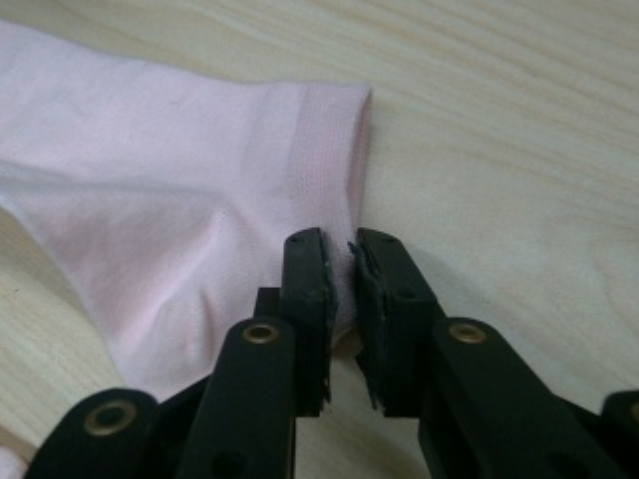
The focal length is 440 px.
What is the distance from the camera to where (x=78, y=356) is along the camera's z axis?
11.3 centimetres

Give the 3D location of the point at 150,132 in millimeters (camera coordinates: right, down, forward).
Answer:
(-46, -29, 116)

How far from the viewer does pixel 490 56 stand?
0.441ft

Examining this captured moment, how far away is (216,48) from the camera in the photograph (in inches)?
5.60

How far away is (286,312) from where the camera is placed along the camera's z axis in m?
0.074

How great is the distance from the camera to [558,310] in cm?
10.9

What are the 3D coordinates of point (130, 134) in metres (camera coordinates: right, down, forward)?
(-0.052, -0.029, 0.117)

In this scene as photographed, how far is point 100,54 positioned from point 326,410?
0.128m

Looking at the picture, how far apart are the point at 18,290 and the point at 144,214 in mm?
55

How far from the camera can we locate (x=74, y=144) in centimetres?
11.8

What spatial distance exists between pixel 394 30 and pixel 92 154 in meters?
0.099

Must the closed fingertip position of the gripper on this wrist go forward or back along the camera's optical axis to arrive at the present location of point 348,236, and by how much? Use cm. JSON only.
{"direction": "back", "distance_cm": 1.7}

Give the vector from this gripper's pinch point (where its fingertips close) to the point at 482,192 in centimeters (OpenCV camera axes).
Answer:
(4.0, -1.9, 0.8)

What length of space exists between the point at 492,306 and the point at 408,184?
3.9 centimetres

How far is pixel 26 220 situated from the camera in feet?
0.308

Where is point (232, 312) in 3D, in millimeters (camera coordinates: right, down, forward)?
(-19, 16, 92)

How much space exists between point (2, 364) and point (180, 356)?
0.063m

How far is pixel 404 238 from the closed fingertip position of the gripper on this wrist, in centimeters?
2.1

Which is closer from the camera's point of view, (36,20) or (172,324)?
(172,324)

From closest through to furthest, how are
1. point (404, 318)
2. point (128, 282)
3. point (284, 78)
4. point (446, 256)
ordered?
point (404, 318), point (128, 282), point (446, 256), point (284, 78)

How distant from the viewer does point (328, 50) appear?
13.9 cm

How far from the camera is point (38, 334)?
11.6cm

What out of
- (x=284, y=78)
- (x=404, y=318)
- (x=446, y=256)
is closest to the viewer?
(x=404, y=318)

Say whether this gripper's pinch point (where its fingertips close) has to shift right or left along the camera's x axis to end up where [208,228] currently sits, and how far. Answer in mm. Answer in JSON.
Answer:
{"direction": "left", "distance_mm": 29}

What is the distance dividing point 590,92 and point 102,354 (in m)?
0.150

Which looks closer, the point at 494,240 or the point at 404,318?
the point at 404,318
